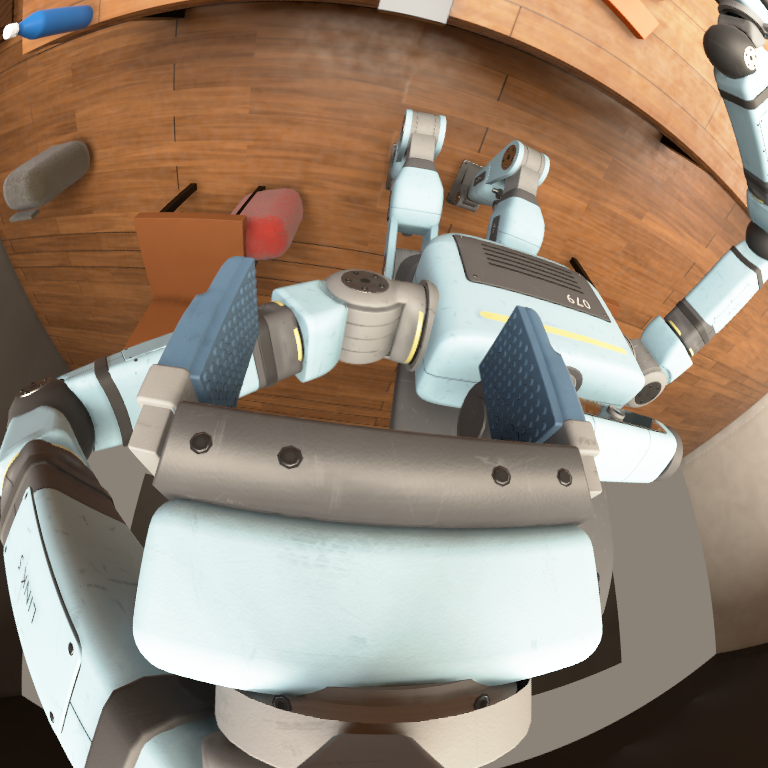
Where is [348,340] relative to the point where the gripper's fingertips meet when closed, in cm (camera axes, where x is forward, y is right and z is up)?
(32.5, -4.6, 3.2)

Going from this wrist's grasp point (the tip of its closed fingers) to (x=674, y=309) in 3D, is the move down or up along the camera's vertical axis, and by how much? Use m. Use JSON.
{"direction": "up", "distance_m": 0.119}

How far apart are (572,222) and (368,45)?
4.152 ft

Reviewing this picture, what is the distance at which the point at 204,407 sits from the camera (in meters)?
0.064

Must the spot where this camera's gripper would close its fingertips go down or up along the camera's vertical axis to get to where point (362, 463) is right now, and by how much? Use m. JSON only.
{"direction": "down", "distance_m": 0.040}

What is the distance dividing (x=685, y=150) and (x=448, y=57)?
91.7 centimetres

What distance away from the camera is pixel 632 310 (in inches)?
74.30

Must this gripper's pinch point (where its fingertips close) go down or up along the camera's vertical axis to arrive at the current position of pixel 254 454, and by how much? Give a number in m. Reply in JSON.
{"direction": "down", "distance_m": 0.039}

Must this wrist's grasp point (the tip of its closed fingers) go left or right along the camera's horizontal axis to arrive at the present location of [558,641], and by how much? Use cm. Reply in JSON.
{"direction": "right", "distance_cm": 3.4}

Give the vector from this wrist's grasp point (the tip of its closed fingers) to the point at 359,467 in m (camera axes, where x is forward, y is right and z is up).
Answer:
(-0.065, -0.004, -0.041)

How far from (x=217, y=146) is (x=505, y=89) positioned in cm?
125.6

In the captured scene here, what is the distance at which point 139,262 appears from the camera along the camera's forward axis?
64.38 inches

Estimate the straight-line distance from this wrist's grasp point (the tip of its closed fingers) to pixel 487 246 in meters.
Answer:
0.496

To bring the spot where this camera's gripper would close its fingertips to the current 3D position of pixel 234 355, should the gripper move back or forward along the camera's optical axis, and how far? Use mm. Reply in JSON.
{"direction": "back", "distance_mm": 26}

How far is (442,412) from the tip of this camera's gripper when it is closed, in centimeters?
42.8

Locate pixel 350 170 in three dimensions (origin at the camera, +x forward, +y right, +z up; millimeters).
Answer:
(1328, -148, 940)

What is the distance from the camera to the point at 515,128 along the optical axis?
112.2cm

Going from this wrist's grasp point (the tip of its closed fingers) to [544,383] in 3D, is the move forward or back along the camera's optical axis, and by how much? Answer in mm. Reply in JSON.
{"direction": "back", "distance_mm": 30}

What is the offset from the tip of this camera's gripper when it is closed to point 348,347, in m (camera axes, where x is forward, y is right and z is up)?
(0.332, -0.047, 0.023)

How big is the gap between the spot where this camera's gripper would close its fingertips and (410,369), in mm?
371
